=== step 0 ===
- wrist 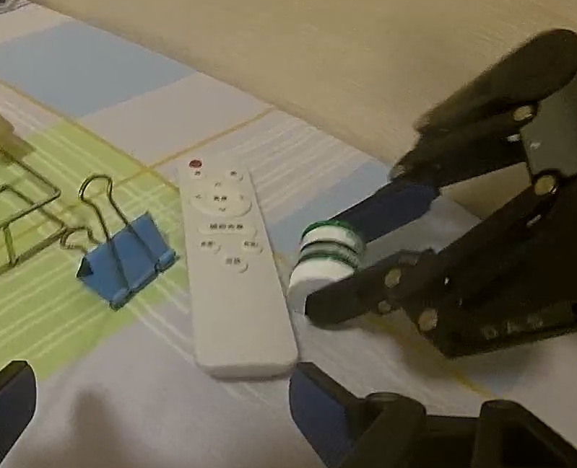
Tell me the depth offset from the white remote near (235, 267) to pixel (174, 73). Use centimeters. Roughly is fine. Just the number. 16
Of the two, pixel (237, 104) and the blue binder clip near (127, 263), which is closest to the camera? blue binder clip near (127, 263)
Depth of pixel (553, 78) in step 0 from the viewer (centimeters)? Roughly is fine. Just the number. 19
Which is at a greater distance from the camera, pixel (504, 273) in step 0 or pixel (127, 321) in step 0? pixel (127, 321) in step 0
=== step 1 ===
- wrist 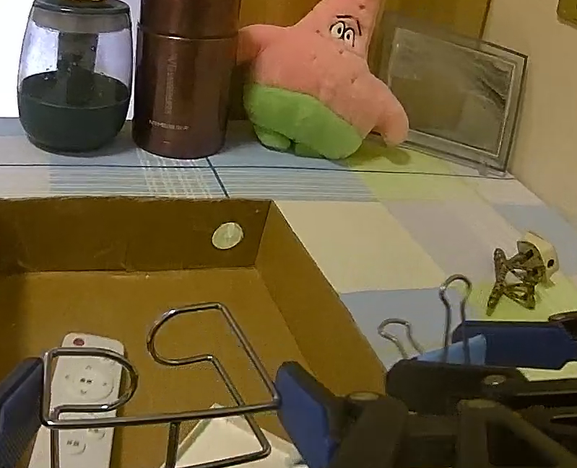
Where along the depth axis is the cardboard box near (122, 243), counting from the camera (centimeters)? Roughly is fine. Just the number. 38
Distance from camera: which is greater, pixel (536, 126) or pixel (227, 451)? pixel (536, 126)
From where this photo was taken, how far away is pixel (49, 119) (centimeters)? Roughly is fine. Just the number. 50
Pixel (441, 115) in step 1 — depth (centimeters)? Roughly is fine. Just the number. 72
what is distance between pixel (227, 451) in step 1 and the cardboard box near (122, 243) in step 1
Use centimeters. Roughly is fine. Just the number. 17
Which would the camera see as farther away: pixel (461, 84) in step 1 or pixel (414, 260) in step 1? pixel (461, 84) in step 1
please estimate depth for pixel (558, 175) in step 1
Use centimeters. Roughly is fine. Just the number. 69
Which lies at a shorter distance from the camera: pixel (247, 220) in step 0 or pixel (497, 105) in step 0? pixel (497, 105) in step 0
